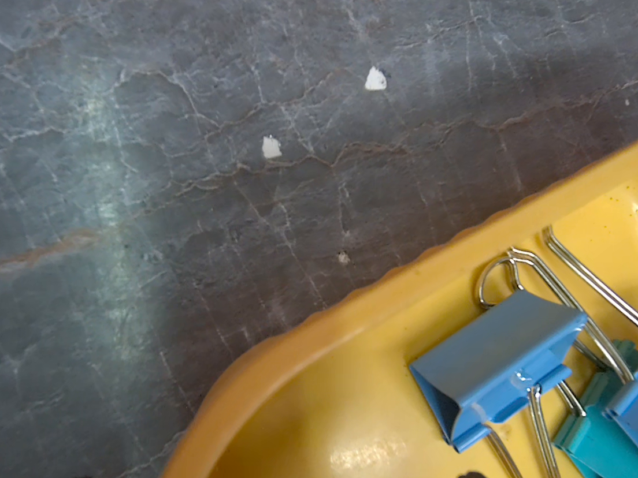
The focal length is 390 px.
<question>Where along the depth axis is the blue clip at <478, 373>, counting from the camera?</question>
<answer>~12.2 centimeters</answer>
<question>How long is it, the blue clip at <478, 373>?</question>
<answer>~5.5 centimeters</answer>
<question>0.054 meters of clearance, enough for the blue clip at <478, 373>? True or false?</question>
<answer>true</answer>
